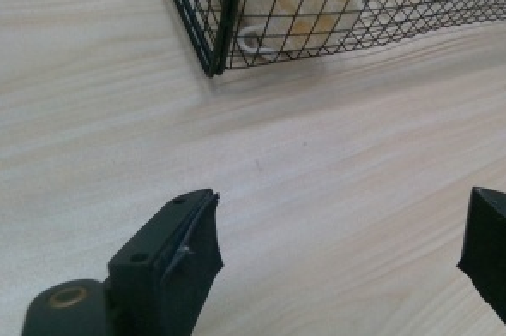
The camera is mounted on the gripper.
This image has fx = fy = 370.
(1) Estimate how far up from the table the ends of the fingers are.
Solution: 6.5 centimeters
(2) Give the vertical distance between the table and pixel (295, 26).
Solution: 3.0 centimeters
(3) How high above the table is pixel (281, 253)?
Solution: 0.0 centimeters
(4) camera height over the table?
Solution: 16.4 centimeters
